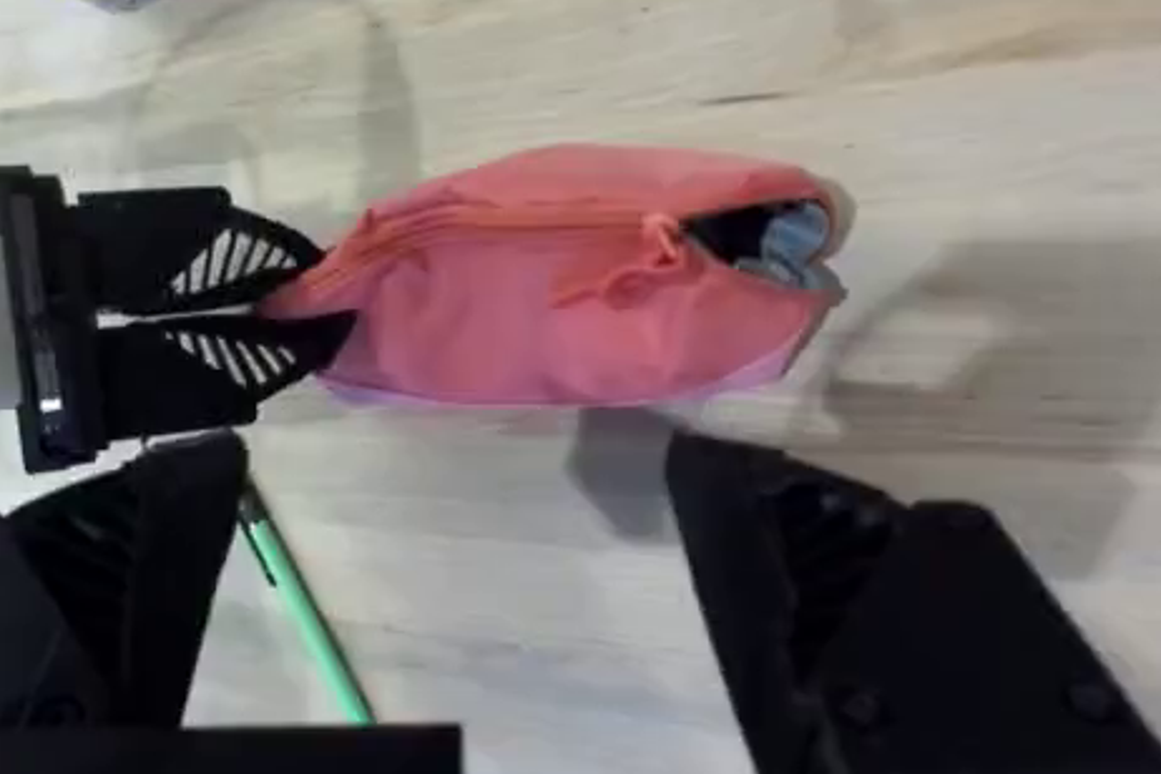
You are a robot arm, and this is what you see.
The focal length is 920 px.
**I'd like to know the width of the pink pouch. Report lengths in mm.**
about 92 millimeters

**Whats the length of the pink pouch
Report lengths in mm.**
about 189 millimeters

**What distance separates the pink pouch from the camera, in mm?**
about 313 millimeters

